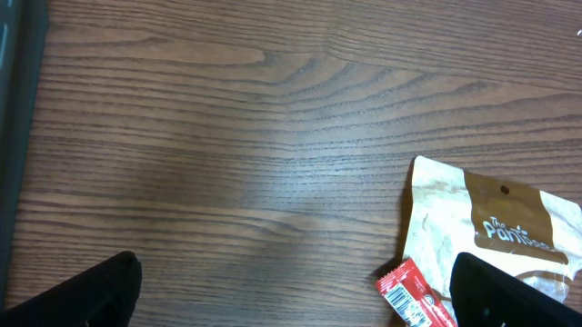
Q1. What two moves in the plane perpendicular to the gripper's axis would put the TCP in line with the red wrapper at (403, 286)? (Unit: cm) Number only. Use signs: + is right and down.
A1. +8.1, +10.0

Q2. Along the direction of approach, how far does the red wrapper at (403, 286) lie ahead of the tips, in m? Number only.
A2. 0.081

